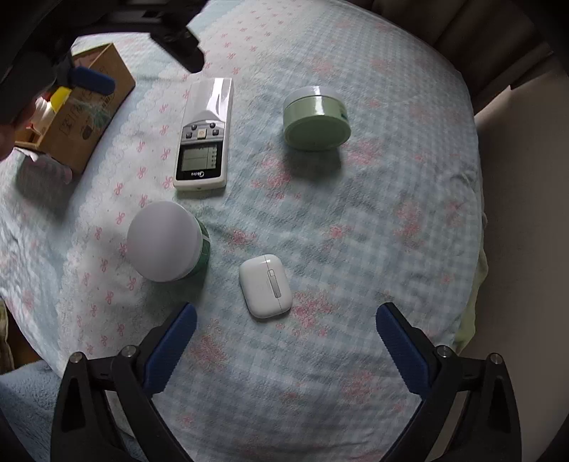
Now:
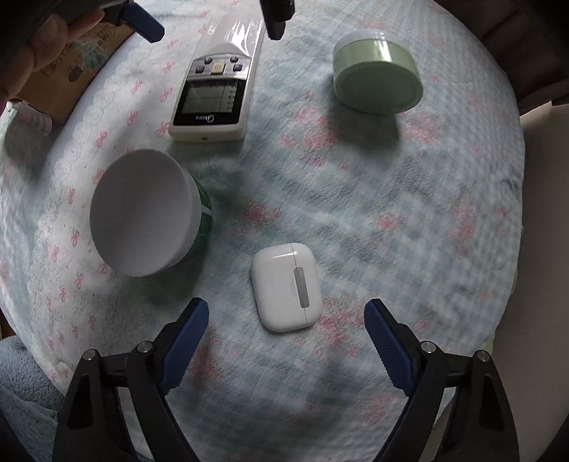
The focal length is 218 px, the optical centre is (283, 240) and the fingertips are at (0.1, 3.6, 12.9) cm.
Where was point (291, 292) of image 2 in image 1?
[267, 288]
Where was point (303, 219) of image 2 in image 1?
[272, 237]
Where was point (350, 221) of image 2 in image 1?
[306, 235]
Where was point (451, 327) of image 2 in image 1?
[415, 310]
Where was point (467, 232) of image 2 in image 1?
[414, 228]
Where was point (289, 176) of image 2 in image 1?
[260, 209]
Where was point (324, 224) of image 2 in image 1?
[287, 239]
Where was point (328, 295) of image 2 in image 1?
[297, 290]
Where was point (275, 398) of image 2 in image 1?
[267, 376]
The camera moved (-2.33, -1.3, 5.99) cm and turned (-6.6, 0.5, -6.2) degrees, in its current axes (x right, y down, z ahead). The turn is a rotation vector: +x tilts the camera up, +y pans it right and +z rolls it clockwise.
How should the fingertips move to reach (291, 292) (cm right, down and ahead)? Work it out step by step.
Match in image 1: (267, 288)
Lens distortion: small
Corrected for the turn = (267, 288) rotated by (6.6, -0.5, 6.2) degrees = (262, 260)
Parallax in y = 260 - 292 = -32 px
Pixels from centre = 260 - 240 = 20 px
Depth = (focal length * move down - pixels from centre * move ahead) / parallax = (218 * (-1.3) - 20 * 5.99) / (-32) = (-283.4 - 119.8) / (-32) = -403.2 / (-32) = 12.6 cm
Right of the camera = (x - centre x) * depth / focal length = (291 - 283) * 12.6 / 218 = 0.5 cm
Down from the camera = (y - centre y) * depth / focal length = (292 - 240) * 12.6 / 218 = 3.0 cm
From the fingertips = (right, down, depth) - fingertips = (0.5, 3.0, 12.6) - (0.1, 3.6, 12.9) = (0.4, -0.6, -0.3) cm
Is that point where the fingertips would close? yes
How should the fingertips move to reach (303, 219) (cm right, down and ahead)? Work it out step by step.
Match in image 1: (272, 237)
Lens distortion: small
Corrected for the turn = (272, 237) rotated by (6.6, -0.5, 6.2) degrees = (272, 210)
Parallax in x = 272 - 303 = -31 px
Pixels from centre = 272 - 283 = -11 px
Depth = (focal length * move right - pixels from centre * move ahead) / parallax = (218 * (-2.33) - (-11) * 5.99) / (-31) = (-507.94 - (-65.89)) / (-31) = -442.05 / (-31) = 14.3 cm
Right of the camera = (x - centre x) * depth / focal length = (303 - 283) * 14.3 / 218 = 1.3 cm
Down from the camera = (y - centre y) * depth / focal length = (219 - 240) * 14.3 / 218 = -1.4 cm
From the fingertips = (right, down, depth) - fingertips = (1.3, -1.4, 14.3) - (0.1, 3.6, 12.9) = (1.2, -5.0, 1.4) cm
Is that point where the fingertips would close? no
